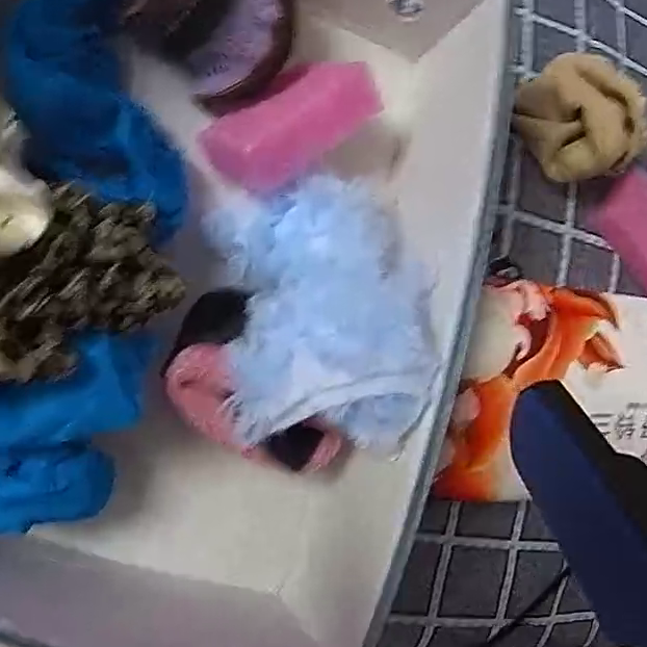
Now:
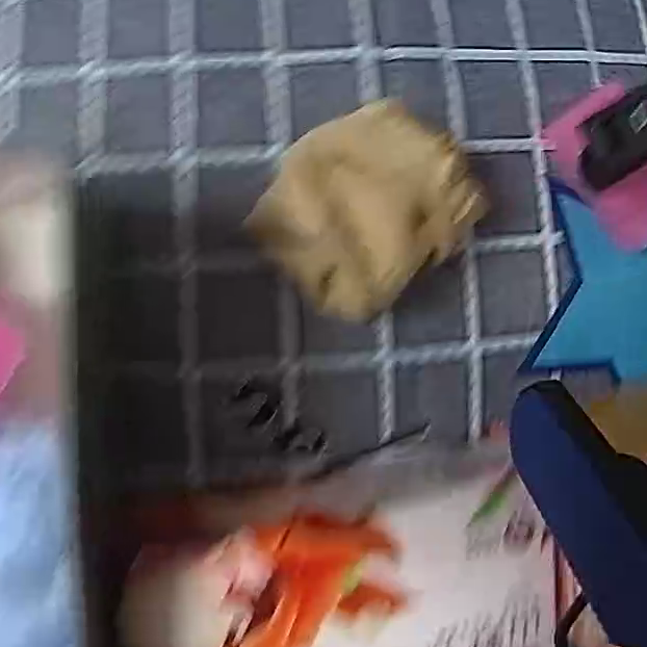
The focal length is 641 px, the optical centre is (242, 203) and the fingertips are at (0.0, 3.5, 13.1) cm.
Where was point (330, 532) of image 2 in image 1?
[578, 294]
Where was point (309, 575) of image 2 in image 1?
[569, 319]
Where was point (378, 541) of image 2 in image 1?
[606, 307]
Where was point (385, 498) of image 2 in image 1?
[599, 290]
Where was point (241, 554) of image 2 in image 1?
[529, 291]
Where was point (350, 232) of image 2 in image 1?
[585, 123]
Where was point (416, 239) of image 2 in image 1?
[627, 139]
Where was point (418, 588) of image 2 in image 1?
[623, 356]
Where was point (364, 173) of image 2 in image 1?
[599, 88]
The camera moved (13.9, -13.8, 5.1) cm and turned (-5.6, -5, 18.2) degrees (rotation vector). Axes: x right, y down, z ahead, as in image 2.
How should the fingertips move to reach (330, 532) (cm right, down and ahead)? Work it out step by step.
In image 1: (578, 294)
Lens distortion: too large to triangulate
Depth ≈ 17.8 cm
Right of the camera ≈ 2.7 cm
Down from the camera ≈ 10.1 cm
Offset = (right, down, depth) - fingertips = (2.7, 10.1, 17.8) - (0.0, 3.5, 13.1) = (2.7, 6.6, 4.7) cm
Between the fingers? no
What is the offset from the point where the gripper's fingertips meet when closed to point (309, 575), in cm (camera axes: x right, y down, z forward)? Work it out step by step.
In image 1: (569, 319)
Lens distortion: too large to triangulate
Depth ≈ 17.4 cm
Right of the camera ≈ 2.1 cm
Down from the camera ≈ 11.5 cm
Offset = (right, down, depth) - fingertips = (2.1, 11.5, 17.4) - (0.0, 3.5, 13.1) = (2.1, 8.0, 4.3) cm
Between the fingers? no
